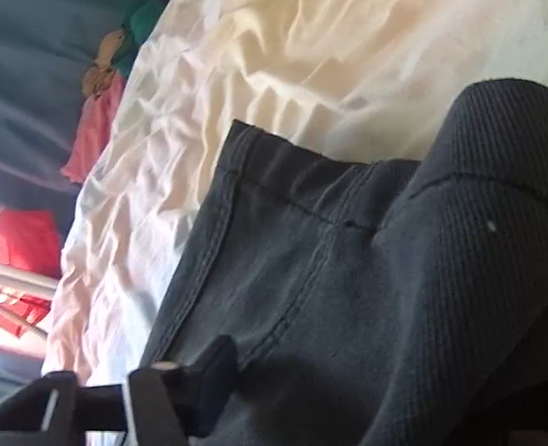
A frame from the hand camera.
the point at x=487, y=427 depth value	6.8 centimetres.
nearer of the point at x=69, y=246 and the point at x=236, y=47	The point at x=236, y=47.
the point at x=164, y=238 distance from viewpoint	38.4 centimetres.
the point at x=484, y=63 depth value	16.2 centimetres.
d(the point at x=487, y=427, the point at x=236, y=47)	38.4 centimetres.
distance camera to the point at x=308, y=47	30.2 centimetres.
